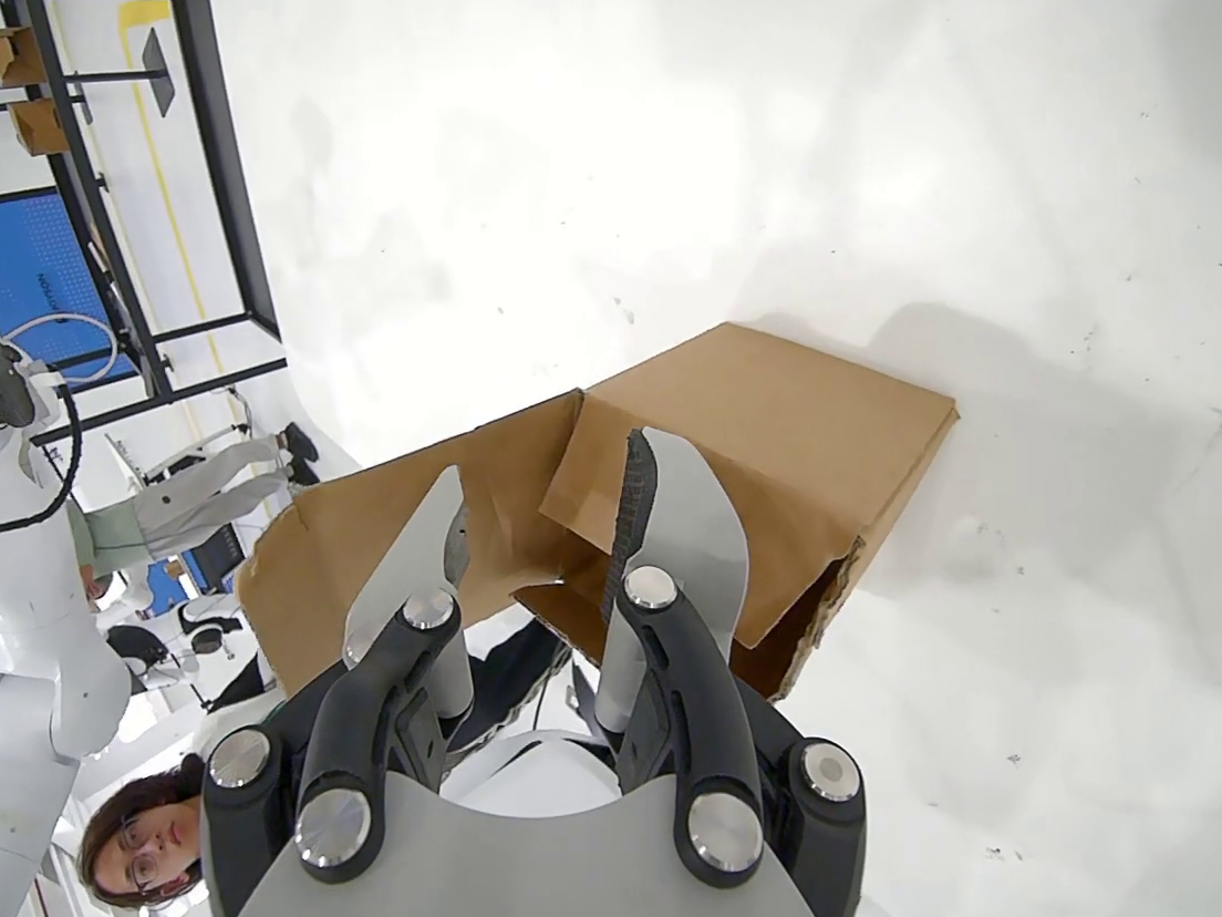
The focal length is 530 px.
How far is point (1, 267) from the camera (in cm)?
295.1
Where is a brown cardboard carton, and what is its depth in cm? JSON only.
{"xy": [37, 124], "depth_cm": 83.0}
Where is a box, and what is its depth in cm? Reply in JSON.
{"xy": [17, 63], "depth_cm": 80.7}
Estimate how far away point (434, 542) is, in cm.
10.3
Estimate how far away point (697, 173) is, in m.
0.181
